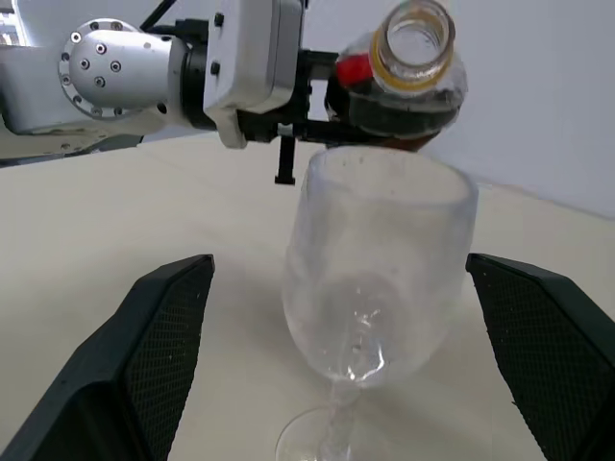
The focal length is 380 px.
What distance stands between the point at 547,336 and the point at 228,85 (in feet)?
0.481

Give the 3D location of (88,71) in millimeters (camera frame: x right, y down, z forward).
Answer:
(-120, -90, 208)

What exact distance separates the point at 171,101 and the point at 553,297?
208mm

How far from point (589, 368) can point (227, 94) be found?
15.6cm

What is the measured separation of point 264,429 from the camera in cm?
23.2

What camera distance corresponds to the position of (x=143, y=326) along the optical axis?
0.064 meters

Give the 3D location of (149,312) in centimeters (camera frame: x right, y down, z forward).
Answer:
(-2.8, 1.4, 6.7)

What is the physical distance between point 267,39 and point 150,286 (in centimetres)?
12.1

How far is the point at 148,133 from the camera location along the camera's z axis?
0.243 metres

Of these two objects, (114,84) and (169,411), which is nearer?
(169,411)

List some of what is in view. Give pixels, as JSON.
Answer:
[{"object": "wine glass", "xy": [377, 274]}, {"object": "dark drink", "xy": [399, 112]}]

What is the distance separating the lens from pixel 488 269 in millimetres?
94

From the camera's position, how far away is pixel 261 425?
23.4 centimetres

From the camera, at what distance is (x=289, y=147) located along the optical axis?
0.779 feet

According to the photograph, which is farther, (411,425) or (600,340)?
(411,425)

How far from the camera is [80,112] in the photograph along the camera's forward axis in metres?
0.216

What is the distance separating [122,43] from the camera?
208 millimetres
